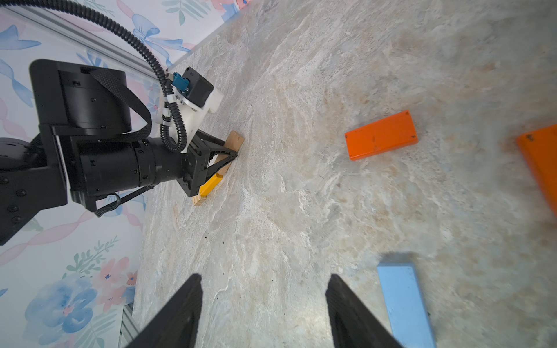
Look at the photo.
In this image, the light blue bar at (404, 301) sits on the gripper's right.
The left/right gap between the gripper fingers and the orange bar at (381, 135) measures 11.5 centimetres right.
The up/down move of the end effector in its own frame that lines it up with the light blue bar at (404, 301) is 7.9 centimetres down.
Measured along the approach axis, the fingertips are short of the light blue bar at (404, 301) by 4.3 centimetres.
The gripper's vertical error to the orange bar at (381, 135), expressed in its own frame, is 3.2 centimetres up.
